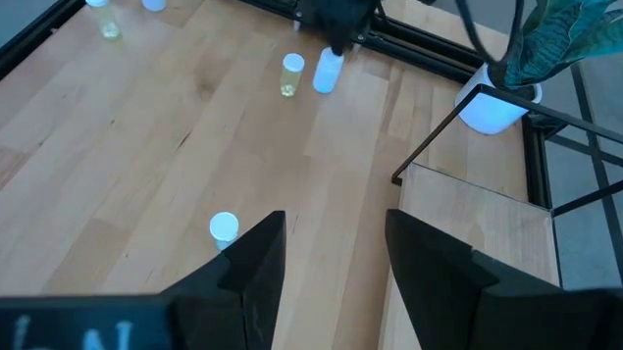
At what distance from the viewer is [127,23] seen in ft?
1.526

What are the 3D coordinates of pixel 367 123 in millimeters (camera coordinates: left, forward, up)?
(-83, 471, 78)

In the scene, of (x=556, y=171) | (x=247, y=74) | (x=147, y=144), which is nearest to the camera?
(x=147, y=144)

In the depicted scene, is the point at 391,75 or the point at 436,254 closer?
the point at 436,254

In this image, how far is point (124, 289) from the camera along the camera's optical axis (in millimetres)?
308

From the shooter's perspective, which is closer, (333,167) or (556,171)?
(333,167)

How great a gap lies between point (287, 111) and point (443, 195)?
0.773 feet

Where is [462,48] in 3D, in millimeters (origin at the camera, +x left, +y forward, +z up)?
(-277, 575, 232)

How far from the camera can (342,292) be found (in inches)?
13.75

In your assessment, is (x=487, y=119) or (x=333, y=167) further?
(x=487, y=119)

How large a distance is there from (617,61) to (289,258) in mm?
3491

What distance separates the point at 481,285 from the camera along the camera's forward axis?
0.193 ft

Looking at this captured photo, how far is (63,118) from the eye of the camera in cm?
37.7

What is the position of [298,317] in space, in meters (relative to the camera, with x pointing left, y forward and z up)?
(0.013, 0.329, -0.148)

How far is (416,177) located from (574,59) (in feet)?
0.788

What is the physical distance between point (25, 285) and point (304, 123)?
350 millimetres

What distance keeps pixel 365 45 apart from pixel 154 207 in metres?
0.422

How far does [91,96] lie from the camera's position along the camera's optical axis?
1.306 feet

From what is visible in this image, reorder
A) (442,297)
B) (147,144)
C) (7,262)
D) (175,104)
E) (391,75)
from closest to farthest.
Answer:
(442,297) < (7,262) < (147,144) < (175,104) < (391,75)

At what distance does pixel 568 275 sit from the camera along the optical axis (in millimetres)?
1439

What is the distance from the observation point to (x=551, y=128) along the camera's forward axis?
53.3 centimetres

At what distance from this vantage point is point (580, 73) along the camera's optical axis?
7.780 feet

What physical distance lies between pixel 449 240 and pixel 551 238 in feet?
1.328
